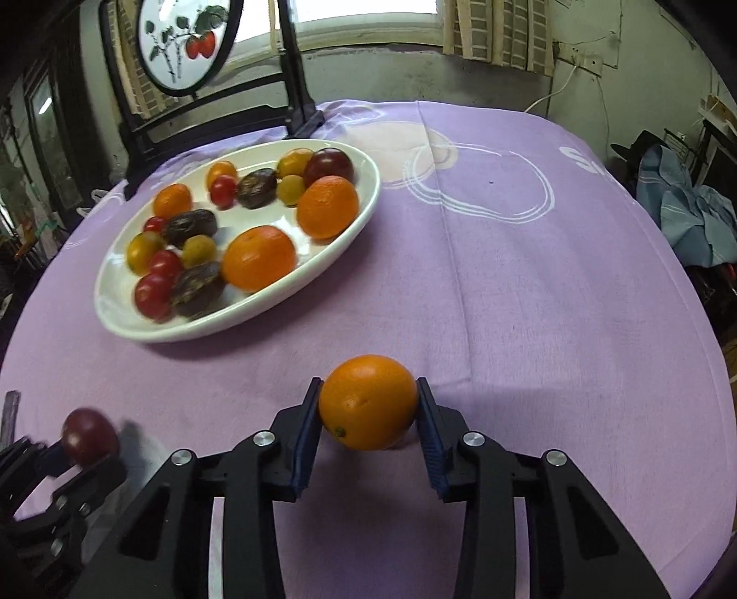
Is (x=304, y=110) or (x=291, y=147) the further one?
(x=304, y=110)

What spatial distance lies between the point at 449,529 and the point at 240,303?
0.136 metres

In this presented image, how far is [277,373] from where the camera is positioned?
5.54 inches

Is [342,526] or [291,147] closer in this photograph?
[342,526]

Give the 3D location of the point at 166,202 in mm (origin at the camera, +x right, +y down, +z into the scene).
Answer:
(-193, -106, 204)

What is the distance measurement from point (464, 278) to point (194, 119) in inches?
50.13

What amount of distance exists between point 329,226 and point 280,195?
82 mm

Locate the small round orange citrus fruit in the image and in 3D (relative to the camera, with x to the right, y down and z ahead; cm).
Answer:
[368, 401], at (-0.1, 3.0, 9.4)

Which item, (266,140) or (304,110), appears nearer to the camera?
(304,110)

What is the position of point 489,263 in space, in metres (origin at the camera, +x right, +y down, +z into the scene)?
(0.076, -0.032, 0.168)

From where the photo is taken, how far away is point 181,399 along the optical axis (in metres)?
0.133

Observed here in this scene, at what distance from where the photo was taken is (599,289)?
0.148 metres

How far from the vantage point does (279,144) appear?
0.855 ft

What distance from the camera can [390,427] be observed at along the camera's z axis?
3.75 inches

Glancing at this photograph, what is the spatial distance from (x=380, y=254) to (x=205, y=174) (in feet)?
0.785

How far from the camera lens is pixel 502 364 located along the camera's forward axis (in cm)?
13.2

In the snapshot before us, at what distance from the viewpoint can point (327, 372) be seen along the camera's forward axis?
0.139 m

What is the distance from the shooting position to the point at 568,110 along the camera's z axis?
0.615 meters

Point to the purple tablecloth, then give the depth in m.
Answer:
[505,286], 0.157 m
